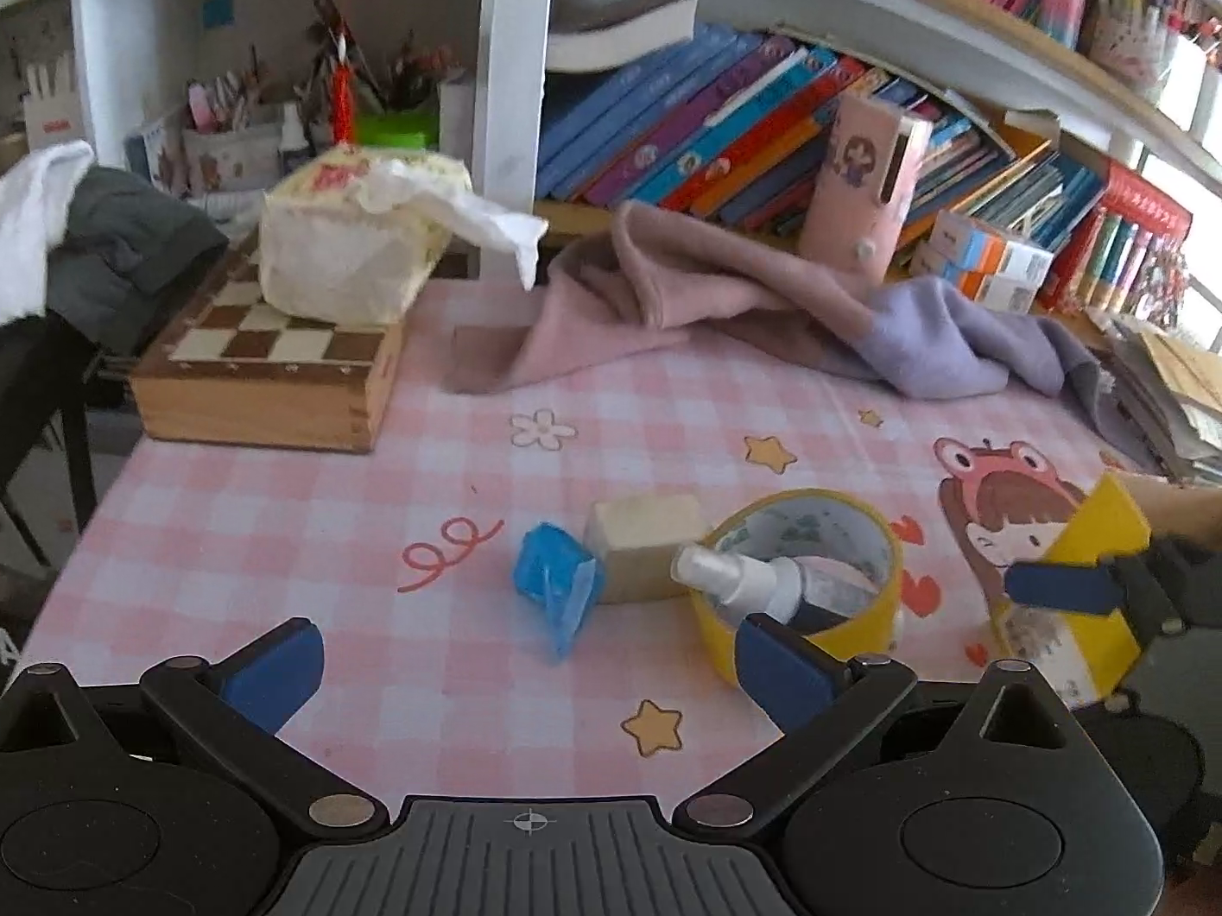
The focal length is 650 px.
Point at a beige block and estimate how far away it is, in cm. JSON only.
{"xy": [642, 545], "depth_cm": 26.8}
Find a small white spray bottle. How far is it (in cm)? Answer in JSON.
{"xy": [738, 575], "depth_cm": 24.2}
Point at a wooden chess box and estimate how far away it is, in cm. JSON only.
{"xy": [264, 371], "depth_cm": 31.8}
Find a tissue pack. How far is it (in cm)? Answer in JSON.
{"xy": [351, 250], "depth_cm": 31.7}
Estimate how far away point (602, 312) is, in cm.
41.7
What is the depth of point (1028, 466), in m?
0.41
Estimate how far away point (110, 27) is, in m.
0.42
